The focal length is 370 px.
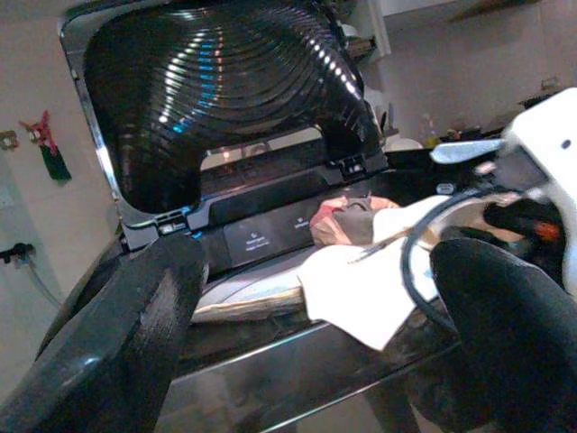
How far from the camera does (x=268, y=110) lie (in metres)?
0.606

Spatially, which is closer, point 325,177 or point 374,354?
point 374,354

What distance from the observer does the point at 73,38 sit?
58.7cm

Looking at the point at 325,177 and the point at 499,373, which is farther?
the point at 325,177

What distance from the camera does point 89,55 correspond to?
0.587m

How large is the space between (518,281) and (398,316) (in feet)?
0.629

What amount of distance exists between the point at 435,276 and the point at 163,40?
634mm

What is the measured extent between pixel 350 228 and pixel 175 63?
1.448 feet

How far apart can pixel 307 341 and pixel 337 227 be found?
0.378 feet

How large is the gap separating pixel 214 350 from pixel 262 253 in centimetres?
42.9

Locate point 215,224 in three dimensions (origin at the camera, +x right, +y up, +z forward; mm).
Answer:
(-142, -8, 651)

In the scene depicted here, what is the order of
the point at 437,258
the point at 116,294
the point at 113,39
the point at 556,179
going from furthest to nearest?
the point at 113,39 > the point at 556,179 > the point at 437,258 > the point at 116,294

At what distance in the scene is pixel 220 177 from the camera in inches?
27.09

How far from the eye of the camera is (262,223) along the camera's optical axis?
2.250 ft

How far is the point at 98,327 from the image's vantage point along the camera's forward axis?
0.061 metres

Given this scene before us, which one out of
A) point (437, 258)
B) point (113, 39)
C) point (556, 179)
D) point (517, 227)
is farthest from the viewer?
point (113, 39)

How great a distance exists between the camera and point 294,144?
723 millimetres

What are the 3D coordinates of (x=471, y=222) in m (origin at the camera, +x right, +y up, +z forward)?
(0.125, -0.002, 0.259)

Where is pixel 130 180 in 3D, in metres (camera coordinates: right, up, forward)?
(-0.260, 0.062, 0.576)

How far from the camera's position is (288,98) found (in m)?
0.615

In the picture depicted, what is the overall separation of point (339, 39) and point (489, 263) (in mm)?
674

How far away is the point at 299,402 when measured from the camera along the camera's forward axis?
0.811 feet

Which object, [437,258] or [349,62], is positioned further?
[349,62]
